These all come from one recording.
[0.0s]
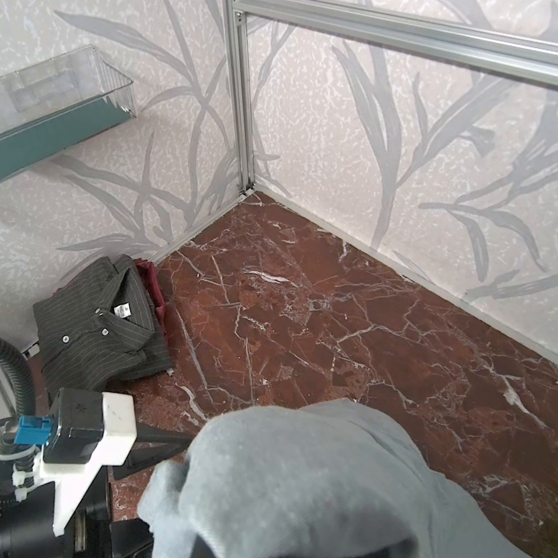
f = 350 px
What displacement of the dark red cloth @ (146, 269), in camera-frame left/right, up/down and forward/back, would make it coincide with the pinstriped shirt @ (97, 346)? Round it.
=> 5 cm to the left / 14 cm down / 14 cm back
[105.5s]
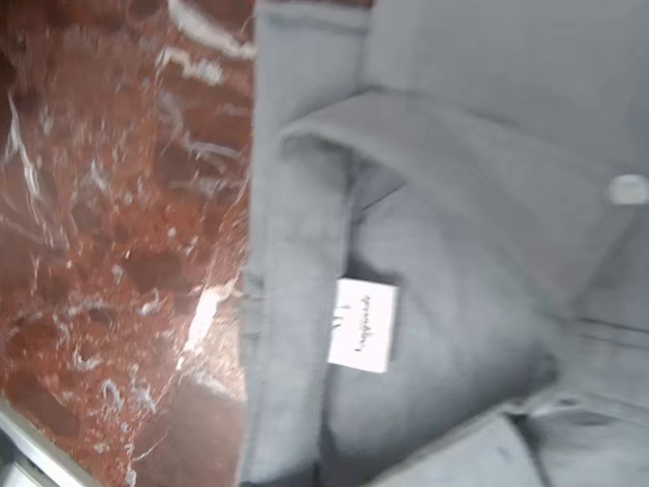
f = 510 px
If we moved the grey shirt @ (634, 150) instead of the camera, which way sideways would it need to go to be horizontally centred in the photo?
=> Left
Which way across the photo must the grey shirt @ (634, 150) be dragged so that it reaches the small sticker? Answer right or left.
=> Left
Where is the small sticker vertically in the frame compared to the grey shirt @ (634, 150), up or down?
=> Down
